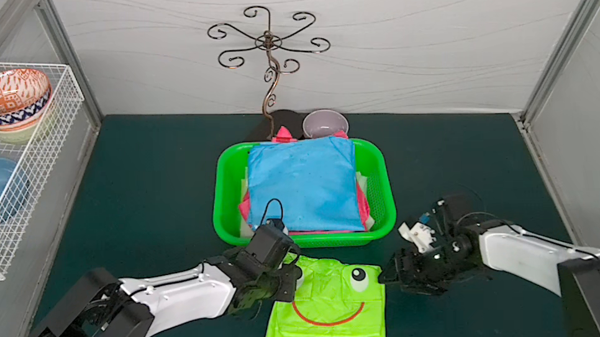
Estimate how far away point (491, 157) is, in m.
1.162
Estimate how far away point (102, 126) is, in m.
1.239
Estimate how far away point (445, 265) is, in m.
0.796
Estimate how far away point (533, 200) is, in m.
1.088
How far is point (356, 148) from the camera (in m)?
1.046
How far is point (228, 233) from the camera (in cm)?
90.6
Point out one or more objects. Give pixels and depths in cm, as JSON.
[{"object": "dark metal hook stand", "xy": [269, 43], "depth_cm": 93.3}, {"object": "lilac ceramic bowl", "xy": [316, 123], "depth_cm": 115.3}, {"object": "orange patterned bowl", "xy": [9, 99], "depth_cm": 75.0}]
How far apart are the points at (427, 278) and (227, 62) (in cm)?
54.8
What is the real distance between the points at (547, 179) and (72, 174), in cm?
120.8
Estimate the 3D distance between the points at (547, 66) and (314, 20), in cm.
61.4
